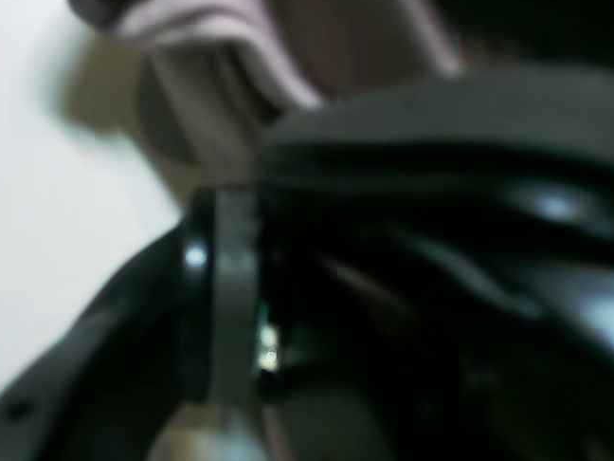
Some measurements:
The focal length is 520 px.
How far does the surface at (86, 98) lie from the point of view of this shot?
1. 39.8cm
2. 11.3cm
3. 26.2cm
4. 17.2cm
2
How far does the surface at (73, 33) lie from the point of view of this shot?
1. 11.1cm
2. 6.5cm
1
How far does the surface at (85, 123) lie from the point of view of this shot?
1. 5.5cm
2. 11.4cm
2
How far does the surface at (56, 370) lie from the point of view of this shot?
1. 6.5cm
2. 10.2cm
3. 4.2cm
1
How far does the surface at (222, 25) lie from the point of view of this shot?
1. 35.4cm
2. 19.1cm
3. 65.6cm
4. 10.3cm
4
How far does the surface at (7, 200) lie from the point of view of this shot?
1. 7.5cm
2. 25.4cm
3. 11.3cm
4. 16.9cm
3
